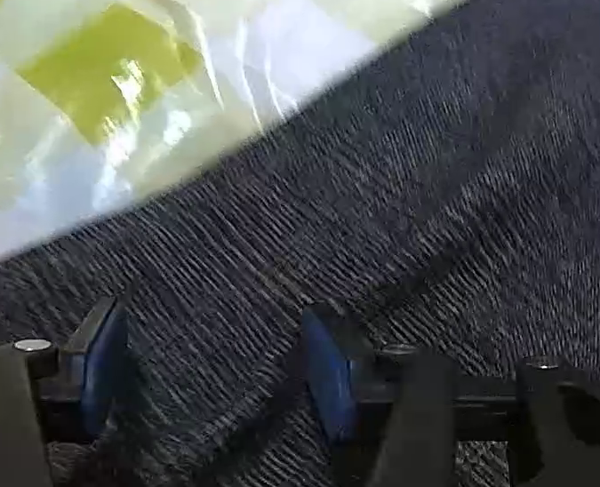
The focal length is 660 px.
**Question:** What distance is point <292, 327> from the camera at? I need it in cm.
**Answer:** 16.0

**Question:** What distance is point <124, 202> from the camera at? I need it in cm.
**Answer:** 20.6

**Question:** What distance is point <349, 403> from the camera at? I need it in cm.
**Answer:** 9.6

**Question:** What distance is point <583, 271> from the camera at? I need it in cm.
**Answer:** 17.5

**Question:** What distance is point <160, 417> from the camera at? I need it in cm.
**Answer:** 14.6

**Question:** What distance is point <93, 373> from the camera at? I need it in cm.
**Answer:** 10.0

